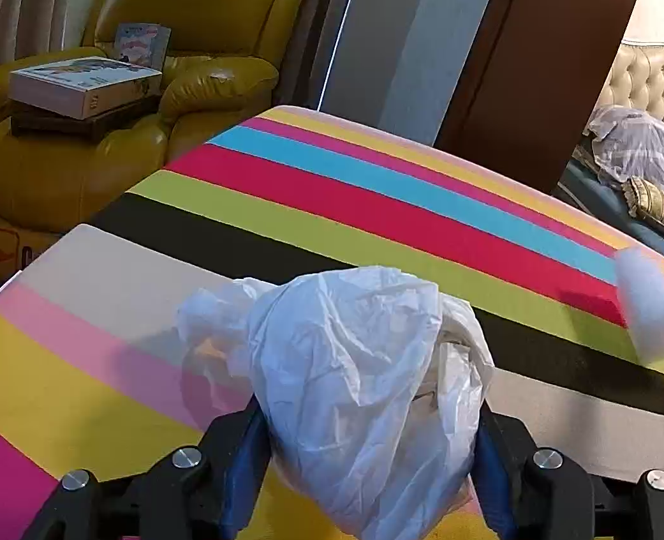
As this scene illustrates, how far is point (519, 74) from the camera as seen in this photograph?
23.27 inches

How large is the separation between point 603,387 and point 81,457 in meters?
0.270

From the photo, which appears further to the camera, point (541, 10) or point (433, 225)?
point (541, 10)

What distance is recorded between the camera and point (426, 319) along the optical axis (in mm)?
97

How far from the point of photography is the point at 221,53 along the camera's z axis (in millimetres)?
1192

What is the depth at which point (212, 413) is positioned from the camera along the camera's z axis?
0.456 feet

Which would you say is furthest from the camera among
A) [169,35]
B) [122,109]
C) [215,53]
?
[215,53]

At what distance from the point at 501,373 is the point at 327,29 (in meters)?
1.592

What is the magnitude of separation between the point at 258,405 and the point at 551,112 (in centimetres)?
76.5

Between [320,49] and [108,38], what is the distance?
2.822ft

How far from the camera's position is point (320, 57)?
4.757 feet

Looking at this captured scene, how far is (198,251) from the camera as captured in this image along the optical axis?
0.214 m

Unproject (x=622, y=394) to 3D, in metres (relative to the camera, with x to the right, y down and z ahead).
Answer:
(0.180, 0.077, 0.188)

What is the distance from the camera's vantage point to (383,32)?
4.124 ft

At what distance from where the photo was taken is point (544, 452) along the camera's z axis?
0.072 metres

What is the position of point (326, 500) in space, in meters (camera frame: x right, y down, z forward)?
(-0.002, 0.057, 0.086)

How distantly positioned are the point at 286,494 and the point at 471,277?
0.187 m

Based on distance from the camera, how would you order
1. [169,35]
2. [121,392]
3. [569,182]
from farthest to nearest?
[569,182] → [169,35] → [121,392]

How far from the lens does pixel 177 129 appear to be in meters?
0.819

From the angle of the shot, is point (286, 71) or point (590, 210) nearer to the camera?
point (590, 210)

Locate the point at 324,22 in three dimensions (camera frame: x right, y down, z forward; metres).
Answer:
(-0.052, -1.016, 1.387)

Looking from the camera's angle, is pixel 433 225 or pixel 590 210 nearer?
pixel 433 225

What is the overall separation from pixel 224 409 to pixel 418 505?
0.086 meters
